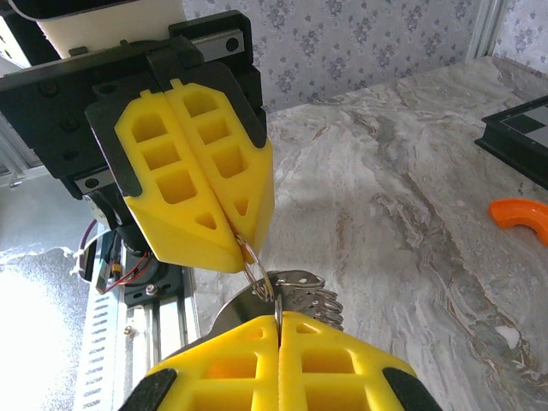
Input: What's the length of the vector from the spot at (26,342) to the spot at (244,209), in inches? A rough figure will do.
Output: 17 in
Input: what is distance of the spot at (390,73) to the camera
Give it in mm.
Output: 763 mm
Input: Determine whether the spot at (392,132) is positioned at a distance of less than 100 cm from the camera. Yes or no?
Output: yes
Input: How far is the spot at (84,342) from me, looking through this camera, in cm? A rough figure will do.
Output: 37 cm
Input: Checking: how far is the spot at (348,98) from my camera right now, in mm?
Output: 681 mm
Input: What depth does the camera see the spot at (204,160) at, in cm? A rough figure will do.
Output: 11 cm
